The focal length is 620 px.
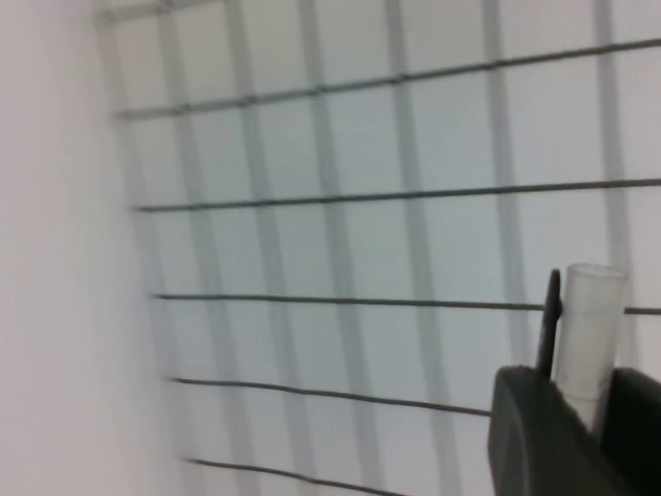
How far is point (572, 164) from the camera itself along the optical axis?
0.30m

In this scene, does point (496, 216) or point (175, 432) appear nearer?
point (496, 216)

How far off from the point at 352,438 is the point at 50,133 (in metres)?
0.27

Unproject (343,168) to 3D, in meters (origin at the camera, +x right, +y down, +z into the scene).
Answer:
(0.010, -0.051, 0.364)

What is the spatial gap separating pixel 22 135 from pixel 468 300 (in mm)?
291

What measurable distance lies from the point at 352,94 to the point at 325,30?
4.1cm

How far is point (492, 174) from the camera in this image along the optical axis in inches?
12.55

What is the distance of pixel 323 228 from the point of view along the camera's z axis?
0.37 m

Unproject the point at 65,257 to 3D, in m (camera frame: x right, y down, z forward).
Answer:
(-0.170, 0.001, 0.410)

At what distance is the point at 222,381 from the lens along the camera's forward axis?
424 mm

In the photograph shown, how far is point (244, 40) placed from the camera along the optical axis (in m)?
0.39

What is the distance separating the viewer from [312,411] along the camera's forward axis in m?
0.39

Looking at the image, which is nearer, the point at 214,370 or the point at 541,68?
the point at 541,68

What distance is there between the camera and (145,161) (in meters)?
0.44

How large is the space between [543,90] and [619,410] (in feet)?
0.76

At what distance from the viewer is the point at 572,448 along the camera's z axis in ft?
0.27
